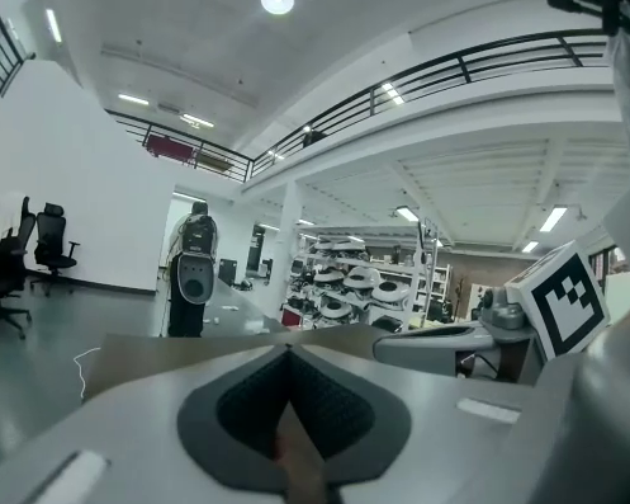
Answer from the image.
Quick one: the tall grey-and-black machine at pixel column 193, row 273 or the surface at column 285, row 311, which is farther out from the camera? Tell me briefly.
The surface at column 285, row 311, I'd say.
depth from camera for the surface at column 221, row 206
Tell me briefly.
Its depth is about 5.3 m.
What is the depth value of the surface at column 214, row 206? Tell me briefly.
Around 5.2 m.
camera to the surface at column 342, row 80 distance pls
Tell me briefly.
Depth: 3.3 m.
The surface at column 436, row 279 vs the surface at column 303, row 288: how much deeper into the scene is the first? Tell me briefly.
Around 2.9 m deeper.
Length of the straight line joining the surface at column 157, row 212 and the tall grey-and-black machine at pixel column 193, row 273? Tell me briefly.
2.0 m
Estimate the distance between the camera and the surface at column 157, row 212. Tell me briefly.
Roughly 2.4 m from the viewpoint.
